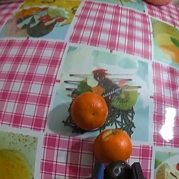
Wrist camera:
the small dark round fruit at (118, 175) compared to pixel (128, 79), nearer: The small dark round fruit at (118, 175).
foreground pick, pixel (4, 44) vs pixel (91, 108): Pixel (91, 108).
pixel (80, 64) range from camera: 19.5 cm.
